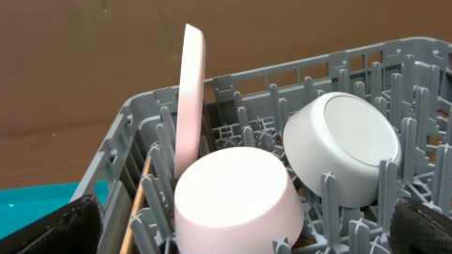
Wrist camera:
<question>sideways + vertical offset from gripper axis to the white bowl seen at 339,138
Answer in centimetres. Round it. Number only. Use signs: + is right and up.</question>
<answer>(8, -7)</answer>
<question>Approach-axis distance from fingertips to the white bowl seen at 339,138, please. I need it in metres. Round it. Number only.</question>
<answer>0.16</answer>
